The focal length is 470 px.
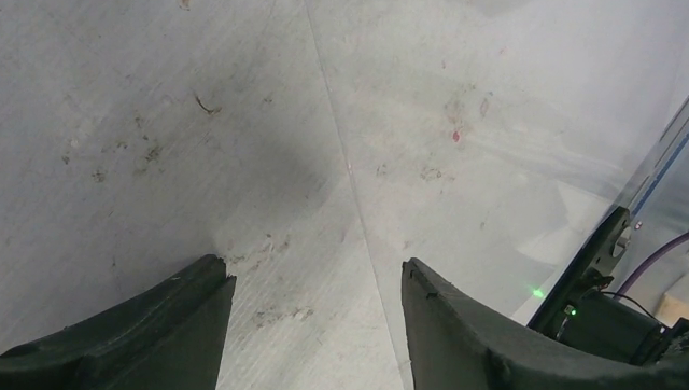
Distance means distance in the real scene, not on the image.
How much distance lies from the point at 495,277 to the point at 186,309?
0.229 meters

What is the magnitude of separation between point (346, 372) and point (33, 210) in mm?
159

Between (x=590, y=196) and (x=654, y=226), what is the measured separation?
0.208 metres

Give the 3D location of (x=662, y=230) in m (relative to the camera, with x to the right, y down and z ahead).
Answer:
(0.353, 0.039, 0.524)

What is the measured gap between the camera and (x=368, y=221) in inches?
7.53

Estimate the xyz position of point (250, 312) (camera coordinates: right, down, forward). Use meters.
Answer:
(-0.035, 0.043, 0.168)

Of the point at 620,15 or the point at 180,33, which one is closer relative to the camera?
the point at 180,33

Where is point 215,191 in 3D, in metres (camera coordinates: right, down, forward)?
(-0.039, -0.001, 0.140)

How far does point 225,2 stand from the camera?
0.121 m

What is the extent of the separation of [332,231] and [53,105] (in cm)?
10.3

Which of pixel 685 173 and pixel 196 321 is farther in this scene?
pixel 685 173

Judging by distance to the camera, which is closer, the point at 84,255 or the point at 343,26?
the point at 84,255

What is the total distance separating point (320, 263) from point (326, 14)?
9.1 cm

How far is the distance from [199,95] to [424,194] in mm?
116

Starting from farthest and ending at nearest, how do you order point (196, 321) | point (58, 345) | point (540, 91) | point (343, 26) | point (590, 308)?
point (590, 308) > point (540, 91) > point (343, 26) > point (196, 321) > point (58, 345)

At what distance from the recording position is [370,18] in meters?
0.154

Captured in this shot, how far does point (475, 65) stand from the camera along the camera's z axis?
0.653 feet

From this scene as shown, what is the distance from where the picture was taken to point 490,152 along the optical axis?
0.233 meters

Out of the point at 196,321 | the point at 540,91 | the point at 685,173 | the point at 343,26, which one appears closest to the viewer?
the point at 196,321

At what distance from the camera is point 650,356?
1.111ft

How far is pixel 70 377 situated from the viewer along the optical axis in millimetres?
59

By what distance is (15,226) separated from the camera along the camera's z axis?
0.352 ft

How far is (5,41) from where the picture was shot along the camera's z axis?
9.4 cm
